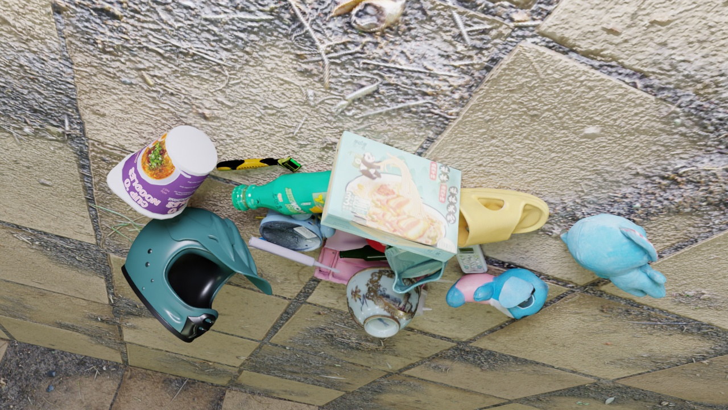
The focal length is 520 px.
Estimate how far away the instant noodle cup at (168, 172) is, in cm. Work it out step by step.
Opposite edges: (197, 128), (132, 208)
Real size across the line of sight ≈ 15.8 cm
Size in pixels = √((197 − 132)² + (208 − 128)²) = 103 px
Distance from the camera = focal length × real size ÷ size in pixels = 520 × 15.8 ÷ 103 = 79.8 cm
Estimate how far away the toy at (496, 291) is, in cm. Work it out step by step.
Opposite edges: (451, 287), (544, 304)
Real size across the line of sight ≈ 19.2 cm
Size in pixels = √((544 − 451)² + (304 − 287)²) = 95 px
Distance from the camera = focal length × real size ÷ size in pixels = 520 × 19.2 ÷ 95 = 105.1 cm
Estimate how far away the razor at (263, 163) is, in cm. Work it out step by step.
Opposite edges: (217, 164), (301, 165)
Real size across the line of sight ≈ 13.7 cm
Size in pixels = √((301 − 217)² + (165 − 164)²) = 84 px
Distance from the camera = focal length × real size ÷ size in pixels = 520 × 13.7 ÷ 84 = 84.8 cm
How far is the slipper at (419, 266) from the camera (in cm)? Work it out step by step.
Opposite edges: (388, 261), (446, 261)
Real size across the line of sight ≈ 10.2 cm
Size in pixels = 446 − 388 = 58 px
Distance from the camera = focal length × real size ÷ size in pixels = 520 × 10.2 ÷ 58 = 91.4 cm
